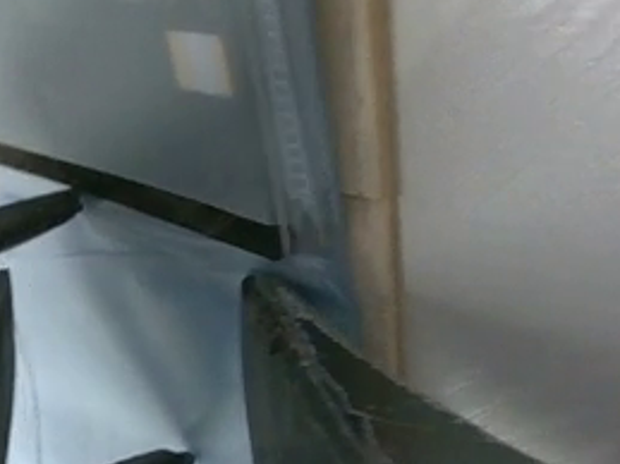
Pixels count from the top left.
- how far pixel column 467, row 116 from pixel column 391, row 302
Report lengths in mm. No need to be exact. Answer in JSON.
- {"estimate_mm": 29}
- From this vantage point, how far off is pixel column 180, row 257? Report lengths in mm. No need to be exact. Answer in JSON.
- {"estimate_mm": 160}
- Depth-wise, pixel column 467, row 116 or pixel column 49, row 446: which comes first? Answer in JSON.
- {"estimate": "pixel column 467, row 116"}
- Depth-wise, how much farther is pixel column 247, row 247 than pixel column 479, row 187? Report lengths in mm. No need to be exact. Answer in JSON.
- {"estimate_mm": 23}
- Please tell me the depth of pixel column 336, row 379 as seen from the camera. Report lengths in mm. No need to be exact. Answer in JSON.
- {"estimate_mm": 103}
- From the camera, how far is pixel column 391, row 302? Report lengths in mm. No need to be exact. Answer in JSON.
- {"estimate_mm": 139}
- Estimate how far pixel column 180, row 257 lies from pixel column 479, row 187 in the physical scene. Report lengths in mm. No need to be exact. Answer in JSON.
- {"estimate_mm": 54}
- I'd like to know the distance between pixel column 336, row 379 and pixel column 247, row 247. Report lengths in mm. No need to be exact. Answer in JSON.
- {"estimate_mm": 48}
